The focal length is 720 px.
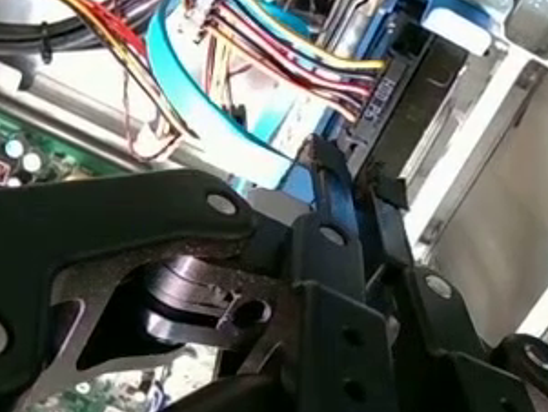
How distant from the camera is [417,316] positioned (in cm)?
12.0

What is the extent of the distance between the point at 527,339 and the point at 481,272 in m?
0.179

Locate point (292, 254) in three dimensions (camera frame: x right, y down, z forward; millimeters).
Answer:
(3, 8, 116)

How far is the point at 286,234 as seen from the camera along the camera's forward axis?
0.408 ft

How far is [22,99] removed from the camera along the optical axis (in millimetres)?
348

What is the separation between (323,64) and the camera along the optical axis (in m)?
0.182

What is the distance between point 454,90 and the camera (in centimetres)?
19.1

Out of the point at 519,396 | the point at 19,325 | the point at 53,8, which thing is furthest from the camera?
the point at 53,8

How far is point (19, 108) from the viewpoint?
348 millimetres

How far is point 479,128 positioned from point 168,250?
117mm

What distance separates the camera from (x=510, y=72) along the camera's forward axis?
18.6cm

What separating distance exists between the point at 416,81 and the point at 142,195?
0.347 ft

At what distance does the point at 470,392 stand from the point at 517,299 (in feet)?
0.567

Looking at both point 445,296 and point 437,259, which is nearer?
point 445,296

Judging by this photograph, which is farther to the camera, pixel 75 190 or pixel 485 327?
pixel 485 327

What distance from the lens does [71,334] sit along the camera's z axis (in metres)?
0.096

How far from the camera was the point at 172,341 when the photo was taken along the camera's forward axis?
0.374 feet

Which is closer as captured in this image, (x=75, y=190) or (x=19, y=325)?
(x=19, y=325)

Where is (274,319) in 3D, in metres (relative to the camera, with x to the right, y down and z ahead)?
(0.000, 0.017, 0.107)

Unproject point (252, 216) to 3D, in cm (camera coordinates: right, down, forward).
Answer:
(-0.3, 0.2, 11.9)

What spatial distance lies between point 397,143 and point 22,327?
0.455 ft

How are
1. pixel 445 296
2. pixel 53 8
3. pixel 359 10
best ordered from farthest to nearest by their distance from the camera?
pixel 53 8
pixel 359 10
pixel 445 296

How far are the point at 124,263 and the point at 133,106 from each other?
0.263 m
